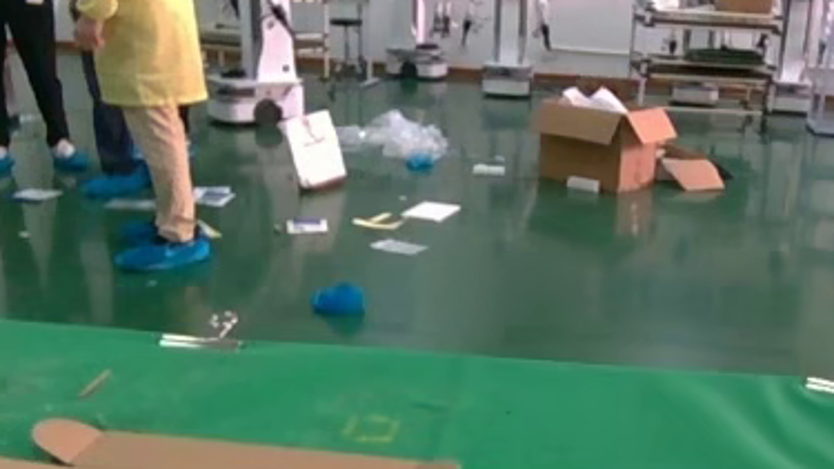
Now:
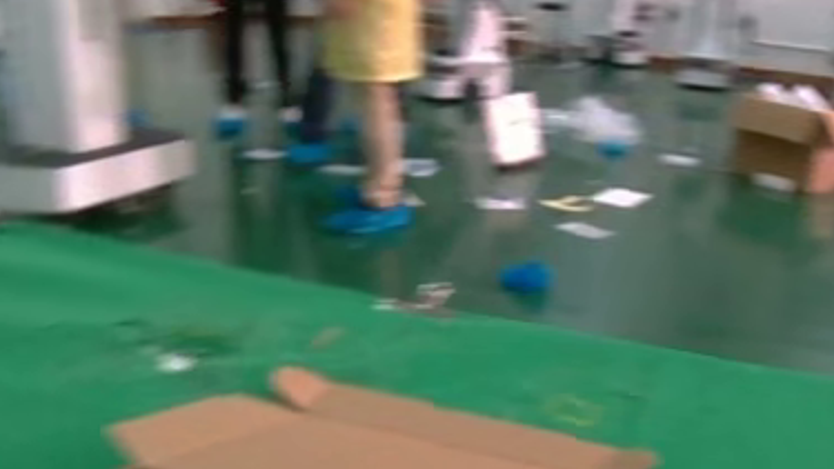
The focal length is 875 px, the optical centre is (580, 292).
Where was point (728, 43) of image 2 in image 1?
[529, 51]
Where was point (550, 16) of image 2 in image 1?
[343, 32]
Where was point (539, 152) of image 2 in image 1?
[342, 171]
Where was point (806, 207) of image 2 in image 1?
[615, 206]
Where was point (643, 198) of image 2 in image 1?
[454, 210]
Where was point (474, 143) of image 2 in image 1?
[276, 166]
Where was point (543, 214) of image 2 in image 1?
[354, 234]
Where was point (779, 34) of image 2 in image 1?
[576, 40]
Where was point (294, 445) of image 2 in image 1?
out of view
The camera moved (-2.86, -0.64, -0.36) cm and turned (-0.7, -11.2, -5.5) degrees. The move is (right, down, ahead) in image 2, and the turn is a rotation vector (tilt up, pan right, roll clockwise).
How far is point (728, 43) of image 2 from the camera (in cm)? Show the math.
Match in image 1: (529, 51)
Lens distortion: small
With the camera's turn undone = (529, 51) rotated by (0.7, 11.2, 5.5) degrees = (725, 41)
Disparity in x = 725 - 728 = -3 px, too small to triangulate
Estimated depth: about 600.5 cm
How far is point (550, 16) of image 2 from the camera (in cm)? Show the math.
Match in image 1: (343, 32)
Lens distortion: small
With the camera's turn undone = (343, 32) rotated by (0.7, 11.2, 5.5) degrees = (544, 15)
Disparity in x = 544 - 550 = -6 px, too small to triangulate
Estimated depth: about 627.8 cm
